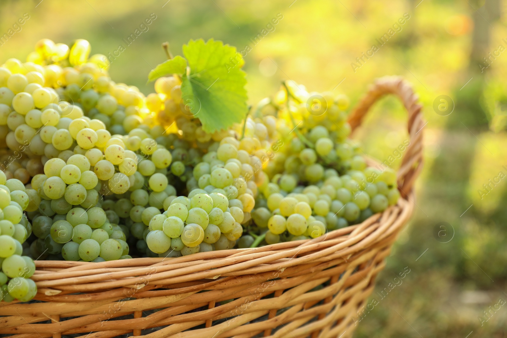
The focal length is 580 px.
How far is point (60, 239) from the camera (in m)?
0.365
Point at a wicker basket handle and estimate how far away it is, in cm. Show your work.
Position in the image: (413, 125)
Opposite edges: (381, 77), (411, 190)
Apparent size = √((411 − 381)² + (190 − 77)²) = 117 px
Actual size ≈ 10.0 cm
Distance from the camera = focal length × actual size ÷ apparent size = 580 × 10.0 ÷ 117 = 49.6 cm
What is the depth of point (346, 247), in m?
0.392
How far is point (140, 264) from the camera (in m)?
0.353
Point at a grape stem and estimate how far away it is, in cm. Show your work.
Position in the image: (292, 119)
Opposite edges: (282, 82), (306, 146)
Apparent size = √((306 − 282)² + (146 − 82)²) = 68 px
Actual size ≈ 5.7 cm
Distance from the camera = focal length × actual size ÷ apparent size = 580 × 5.7 ÷ 68 = 48.6 cm
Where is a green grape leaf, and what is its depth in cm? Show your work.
Position in the image: (214, 84)
Opposite edges: (206, 42), (222, 129)
Apparent size = √((222 − 206)² + (129 − 42)²) = 88 px
Actual size ≈ 6.6 cm
Distance from the camera = focal length × actual size ÷ apparent size = 580 × 6.6 ÷ 88 = 43.5 cm
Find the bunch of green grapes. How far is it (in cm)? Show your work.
Position in the image: (317, 173)
Opposite edges: (311, 236), (323, 93)
Apparent size = √((323 − 311)² + (236 − 93)²) = 144 px
Actual size ≈ 11.6 cm
Distance from the camera = focal length × actual size ÷ apparent size = 580 × 11.6 ÷ 144 = 46.7 cm
